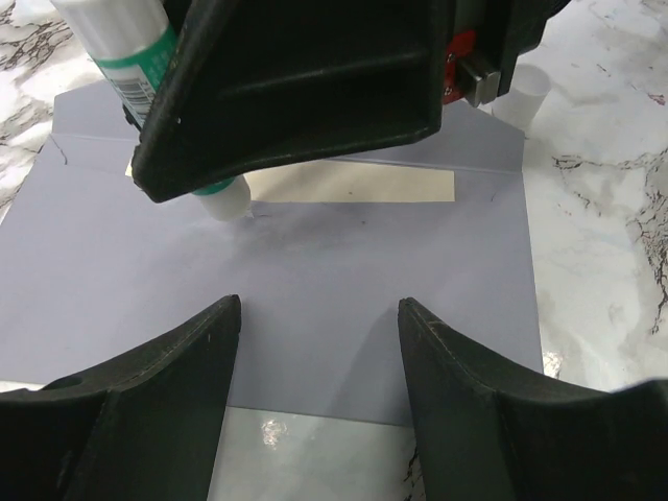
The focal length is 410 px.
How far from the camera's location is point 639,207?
6.92 inches

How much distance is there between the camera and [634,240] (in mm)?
169

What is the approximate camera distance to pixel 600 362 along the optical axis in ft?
0.481

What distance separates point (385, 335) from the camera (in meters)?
0.151

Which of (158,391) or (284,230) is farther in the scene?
(284,230)

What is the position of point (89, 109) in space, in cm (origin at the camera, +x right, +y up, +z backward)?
(-12.2, 7.2, -19.9)

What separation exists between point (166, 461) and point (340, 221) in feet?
0.363

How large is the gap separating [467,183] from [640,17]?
0.164 m

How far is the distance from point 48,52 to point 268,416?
22.4cm

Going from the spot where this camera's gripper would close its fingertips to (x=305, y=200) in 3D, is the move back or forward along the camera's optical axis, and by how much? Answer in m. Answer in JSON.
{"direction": "forward", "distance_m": 0.027}

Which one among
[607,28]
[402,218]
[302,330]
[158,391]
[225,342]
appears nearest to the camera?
[158,391]

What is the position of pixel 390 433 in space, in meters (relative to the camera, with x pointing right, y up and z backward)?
(0.018, -0.060, -0.136)

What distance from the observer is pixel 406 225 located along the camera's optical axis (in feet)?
0.561

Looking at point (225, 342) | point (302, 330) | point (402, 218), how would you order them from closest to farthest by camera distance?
point (225, 342)
point (302, 330)
point (402, 218)

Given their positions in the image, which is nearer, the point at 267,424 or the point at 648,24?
the point at 267,424

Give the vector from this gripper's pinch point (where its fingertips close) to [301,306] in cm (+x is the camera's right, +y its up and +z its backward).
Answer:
(-0.7, -0.1, -0.6)

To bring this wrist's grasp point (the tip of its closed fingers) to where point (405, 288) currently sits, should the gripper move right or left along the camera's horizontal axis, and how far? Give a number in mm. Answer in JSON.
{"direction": "right", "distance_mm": 33}

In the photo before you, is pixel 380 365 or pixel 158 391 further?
pixel 380 365

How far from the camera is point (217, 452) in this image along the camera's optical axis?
134 millimetres

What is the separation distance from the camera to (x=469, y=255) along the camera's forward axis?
0.165 meters

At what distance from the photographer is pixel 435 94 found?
0.315 ft

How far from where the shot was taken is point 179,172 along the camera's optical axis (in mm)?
106

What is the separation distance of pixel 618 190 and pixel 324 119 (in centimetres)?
14.7

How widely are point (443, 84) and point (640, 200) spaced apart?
138 millimetres

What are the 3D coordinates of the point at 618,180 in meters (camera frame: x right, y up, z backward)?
(0.127, 0.034, -0.182)

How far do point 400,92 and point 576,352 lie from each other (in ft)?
0.373

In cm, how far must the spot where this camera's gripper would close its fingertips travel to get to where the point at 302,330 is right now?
1.1
